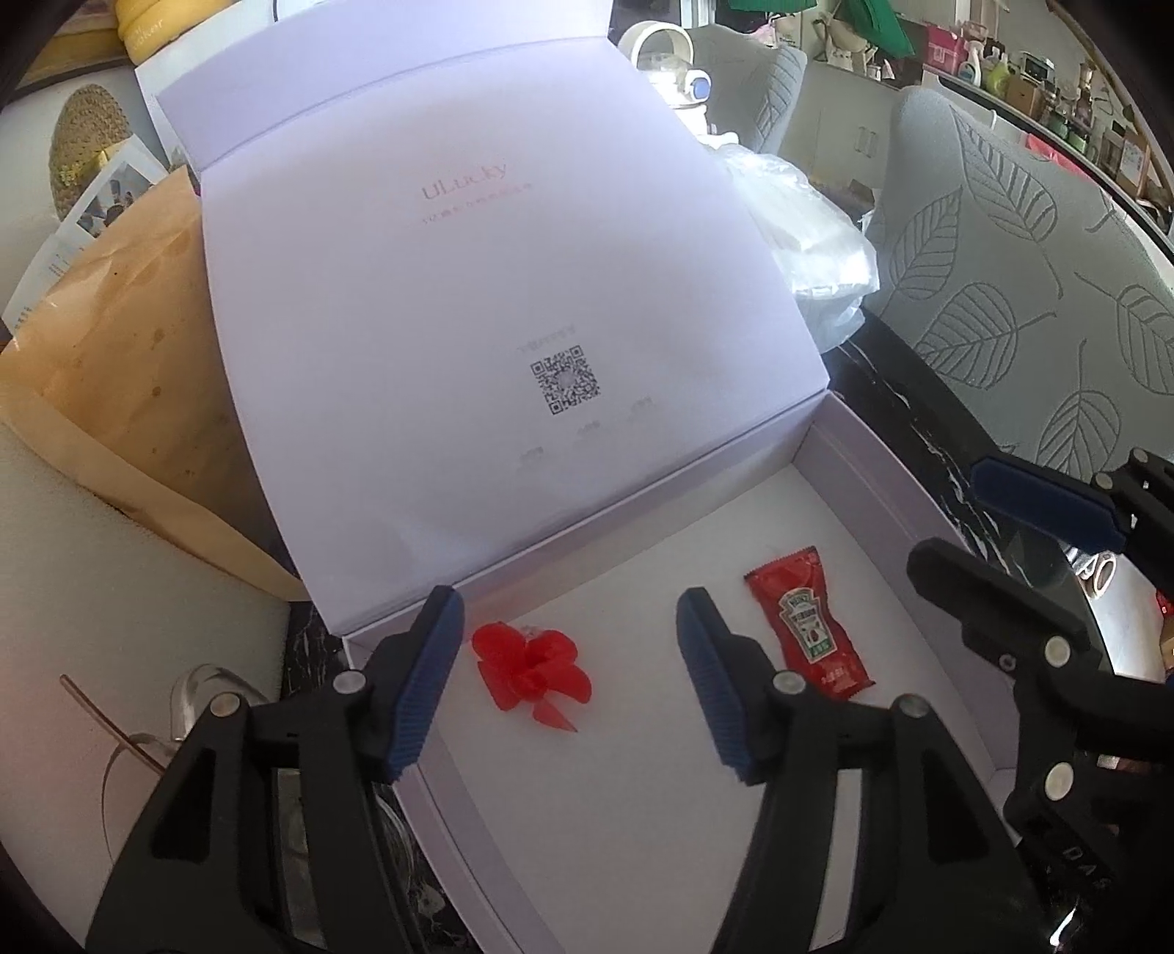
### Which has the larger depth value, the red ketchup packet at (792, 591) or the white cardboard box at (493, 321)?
the red ketchup packet

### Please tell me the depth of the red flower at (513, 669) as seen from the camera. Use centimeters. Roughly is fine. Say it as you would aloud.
fifteen centimetres

